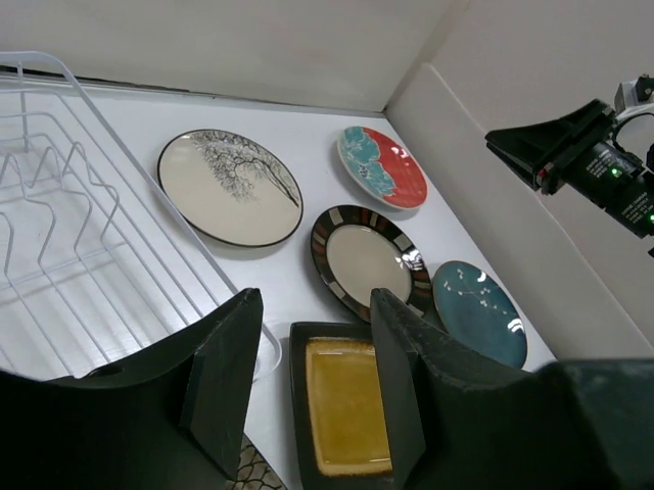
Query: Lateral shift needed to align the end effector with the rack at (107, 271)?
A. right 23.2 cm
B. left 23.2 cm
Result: B.
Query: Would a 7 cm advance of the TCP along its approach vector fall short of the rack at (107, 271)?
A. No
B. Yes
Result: B.
